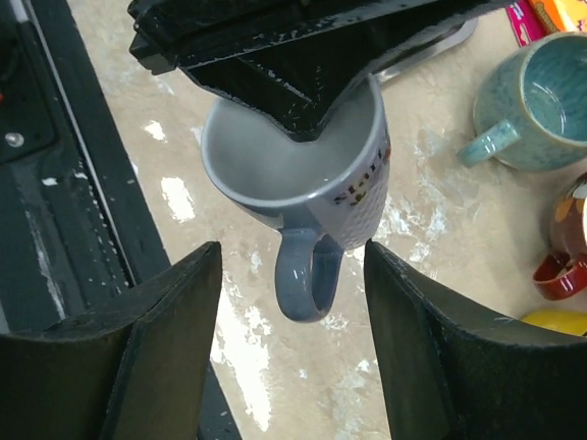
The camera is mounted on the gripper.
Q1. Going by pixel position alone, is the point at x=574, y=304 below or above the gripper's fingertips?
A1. below

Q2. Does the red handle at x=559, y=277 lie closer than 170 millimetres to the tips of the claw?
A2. no

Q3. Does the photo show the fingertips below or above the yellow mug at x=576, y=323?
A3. above

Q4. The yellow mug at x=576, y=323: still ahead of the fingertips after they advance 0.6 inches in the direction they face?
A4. yes

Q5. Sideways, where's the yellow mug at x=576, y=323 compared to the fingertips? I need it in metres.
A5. right 0.213 metres

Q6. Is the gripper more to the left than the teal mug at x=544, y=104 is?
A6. yes

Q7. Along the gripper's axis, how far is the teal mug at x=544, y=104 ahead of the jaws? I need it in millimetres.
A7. 228 millimetres

